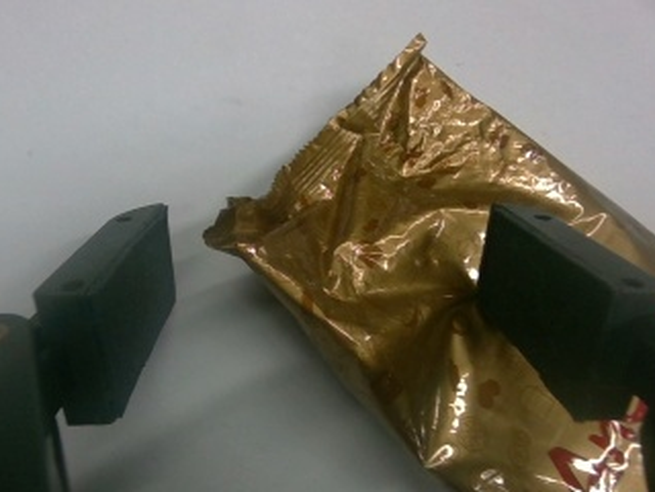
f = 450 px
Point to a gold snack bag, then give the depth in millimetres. (416, 298), 93 millimetres
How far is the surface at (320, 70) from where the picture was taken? 145 millimetres
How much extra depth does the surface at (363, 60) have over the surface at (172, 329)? 57 millimetres
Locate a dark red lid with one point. not in frame
